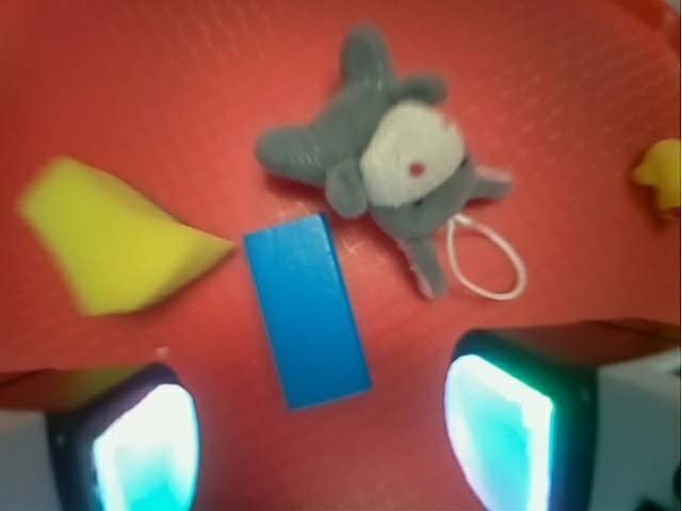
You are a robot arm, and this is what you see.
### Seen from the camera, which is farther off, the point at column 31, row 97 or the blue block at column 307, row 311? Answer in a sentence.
Comparing the blue block at column 307, row 311 and the point at column 31, row 97, the more distant object is the point at column 31, row 97.

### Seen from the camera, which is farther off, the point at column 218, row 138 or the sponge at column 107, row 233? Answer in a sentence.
Comparing the sponge at column 107, row 233 and the point at column 218, row 138, the more distant object is the point at column 218, row 138.

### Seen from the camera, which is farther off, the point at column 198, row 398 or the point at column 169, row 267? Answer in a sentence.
Comparing the point at column 169, row 267 and the point at column 198, row 398, the more distant object is the point at column 198, row 398.

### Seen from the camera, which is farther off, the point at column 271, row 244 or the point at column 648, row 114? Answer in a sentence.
Comparing the point at column 648, row 114 and the point at column 271, row 244, the more distant object is the point at column 648, row 114.

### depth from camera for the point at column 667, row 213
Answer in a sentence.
Measured from the camera, the point at column 667, row 213 is 12.9 cm away.

